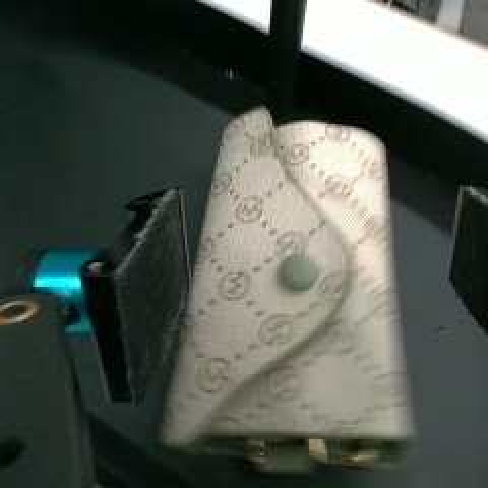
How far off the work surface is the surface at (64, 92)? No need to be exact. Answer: Its height is 0 cm.
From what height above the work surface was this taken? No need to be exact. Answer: The camera is at 14 cm.
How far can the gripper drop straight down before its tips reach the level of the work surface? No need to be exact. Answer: The drop is 4 cm.
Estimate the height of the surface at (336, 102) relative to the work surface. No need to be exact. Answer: It's 2 cm up.
